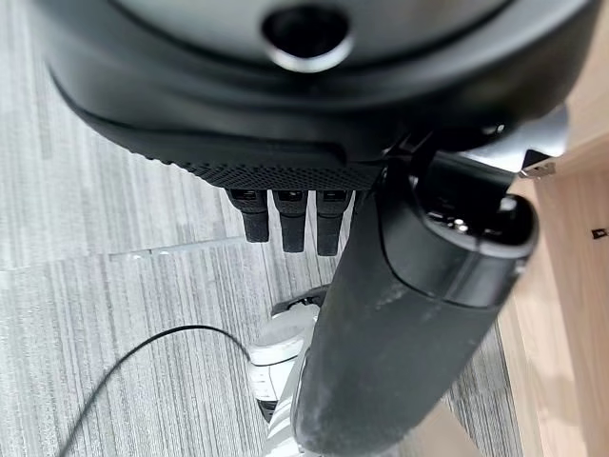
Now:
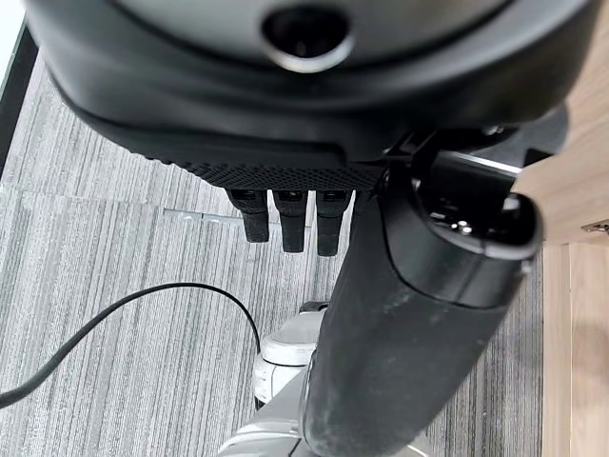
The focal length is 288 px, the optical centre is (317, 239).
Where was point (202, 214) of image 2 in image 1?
[149, 250]
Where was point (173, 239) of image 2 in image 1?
[129, 282]
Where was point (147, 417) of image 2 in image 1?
[159, 450]
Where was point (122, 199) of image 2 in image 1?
[64, 257]
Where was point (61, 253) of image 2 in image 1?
[23, 327]
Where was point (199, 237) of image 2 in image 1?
[154, 273]
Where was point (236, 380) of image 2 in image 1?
[231, 393]
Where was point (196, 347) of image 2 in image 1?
[185, 376]
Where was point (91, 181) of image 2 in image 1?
[27, 247]
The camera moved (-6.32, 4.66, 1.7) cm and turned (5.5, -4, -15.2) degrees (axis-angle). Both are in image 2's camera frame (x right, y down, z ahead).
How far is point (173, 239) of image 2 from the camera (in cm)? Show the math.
Match in image 1: (129, 282)
Lens distortion: small
With the camera's turn undone = (129, 282) rotated by (-5.5, 4, 15.2) degrees = (147, 261)
Parallax in x = 147 − 173 = -26 px
Pixels from centre = 147 − 317 = -170 px
Depth = (focal length × move right − pixels from centre × move ahead) / parallax = (288 × (-6.32) − (-170) × 1.7) / (-26) = (-1820.16 − (-289)) / (-26) = -1531.16 / (-26) = 58.9 cm
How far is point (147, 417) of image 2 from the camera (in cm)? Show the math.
Match in image 1: (159, 450)
Lens distortion: small
With the camera's turn undone = (159, 450) rotated by (-5.5, 4, 15.2) degrees = (120, 436)
Parallax in x = 120 − 147 = -27 px
Pixels from centre = 120 − 317 = -197 px
Depth = (focal length × move right − pixels from centre × move ahead) / parallax = (288 × (-6.32) − (-197) × 1.7) / (-27) = (-1820.16 − (-334.9)) / (-27) = -1485.26 / (-27) = 55.0 cm
